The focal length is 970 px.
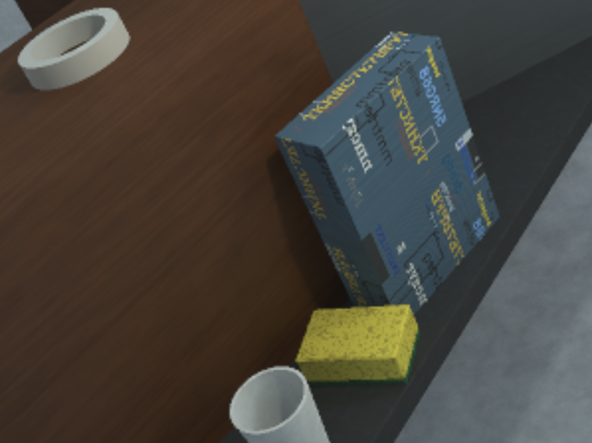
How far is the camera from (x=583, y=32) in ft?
3.95

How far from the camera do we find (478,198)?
3.204ft

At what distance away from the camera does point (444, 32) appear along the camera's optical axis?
114.7 cm

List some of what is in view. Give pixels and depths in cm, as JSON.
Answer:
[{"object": "sponge", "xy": [359, 347], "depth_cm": 88.8}, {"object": "cup", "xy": [292, 440], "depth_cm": 77.8}]

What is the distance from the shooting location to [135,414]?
0.84m

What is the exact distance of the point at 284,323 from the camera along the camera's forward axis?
0.94 metres

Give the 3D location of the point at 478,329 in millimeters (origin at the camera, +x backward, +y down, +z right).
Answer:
(-1815, 202, 343)

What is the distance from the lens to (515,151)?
1086mm

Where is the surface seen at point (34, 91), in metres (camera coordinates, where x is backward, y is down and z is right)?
(-0.884, -0.118, -0.237)

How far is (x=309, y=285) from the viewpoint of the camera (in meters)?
0.96

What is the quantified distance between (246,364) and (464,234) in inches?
10.00

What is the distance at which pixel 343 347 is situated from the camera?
0.90m
